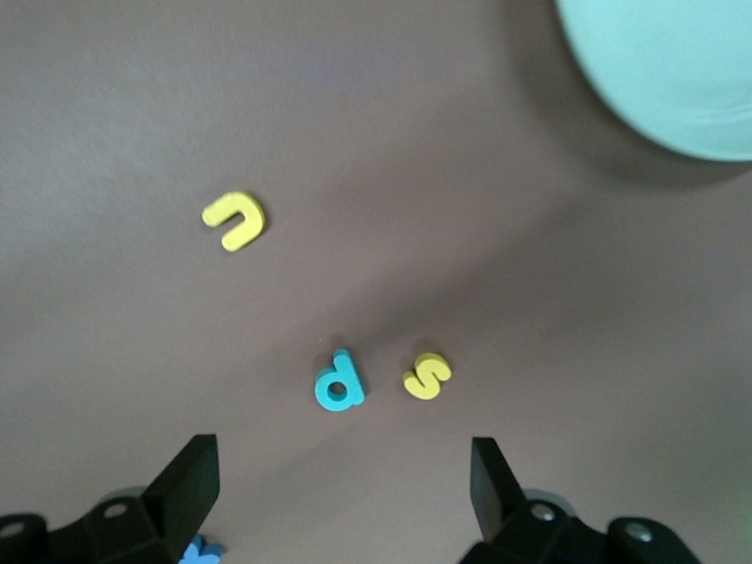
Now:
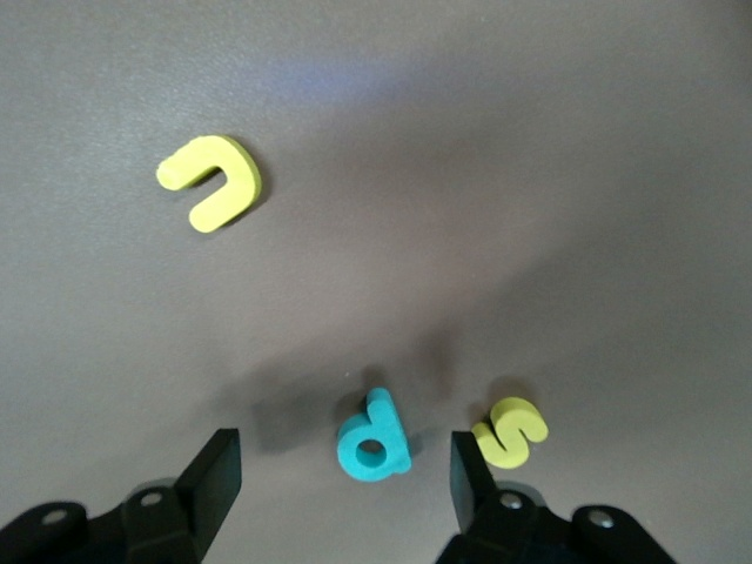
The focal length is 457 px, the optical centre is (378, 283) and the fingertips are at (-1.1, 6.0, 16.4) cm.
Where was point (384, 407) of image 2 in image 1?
[345, 360]
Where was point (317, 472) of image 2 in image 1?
[301, 405]
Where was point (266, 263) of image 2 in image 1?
[267, 269]
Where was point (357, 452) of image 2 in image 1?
[328, 391]
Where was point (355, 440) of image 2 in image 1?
[326, 382]
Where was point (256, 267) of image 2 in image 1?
[261, 271]
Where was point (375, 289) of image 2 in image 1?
[338, 285]
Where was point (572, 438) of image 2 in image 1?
[469, 378]
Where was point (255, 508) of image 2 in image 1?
[257, 431]
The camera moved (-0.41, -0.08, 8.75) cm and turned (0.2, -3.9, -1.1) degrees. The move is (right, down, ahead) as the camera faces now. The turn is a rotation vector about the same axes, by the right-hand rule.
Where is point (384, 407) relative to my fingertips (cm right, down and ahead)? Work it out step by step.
Same point in image 1: (345, 360)
Lens distortion: small
Corrected for the turn = (345, 360) rotated by (-0.2, 3.9, 1.1) degrees = (375, 361)
Disparity in y = 361 − 407 = -46 px
Pixels from centre = 361 − 283 = 78 px
Depth = (focal length × move down − pixels from centre × move ahead) ÷ disparity = (457 × (-0.08) − 78 × 8.75) ÷ (-46) = (-36.56 − 682.5) ÷ (-46) = -719.06 ÷ (-46) = 15.6 cm
Right of the camera = (x − centre x) × depth ÷ focal length = (384 − 378) × 15.6 ÷ 457 = 0.2 cm
Down from the camera = (y − centre y) × depth ÷ focal length = (407 − 283) × 15.6 ÷ 457 = 4.2 cm
From the fingertips = (right, down, depth) − fingertips = (0.2, 4.2, 15.6) − (-1.1, 6.0, 16.4) = (1.3, -1.8, -0.8) cm
If I closed now, would that point be between the fingertips? no
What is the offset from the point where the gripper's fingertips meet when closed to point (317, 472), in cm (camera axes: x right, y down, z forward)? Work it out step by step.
Same point in image 1: (301, 405)
Lens distortion: small
Corrected for the turn = (301, 405) rotated by (-0.2, 3.9, 1.1) degrees = (330, 404)
Disparity in y = 404 − 472 = -68 px
Pixels from centre = 404 − 283 = 121 px
Depth = (focal length × move down − pixels from centre × move ahead) ÷ disparity = (457 × (-0.08) − 121 × 8.75) ÷ (-68) = (-36.56 − 1058.75) ÷ (-68) = -1095.31 ÷ (-68) = 16.1 cm
Right of the camera = (x − centre x) × depth ÷ focal length = (317 − 378) × 16.1 ÷ 457 = -2.1 cm
Down from the camera = (y − centre y) × depth ÷ focal length = (472 − 283) × 16.1 ÷ 457 = 6.7 cm
From the fingertips = (right, down, depth) − fingertips = (-2.1, 6.7, 16.1) − (-1.1, 6.0, 16.4) = (-1.0, 0.7, -0.3) cm
If I closed now, would that point be between the fingertips? yes
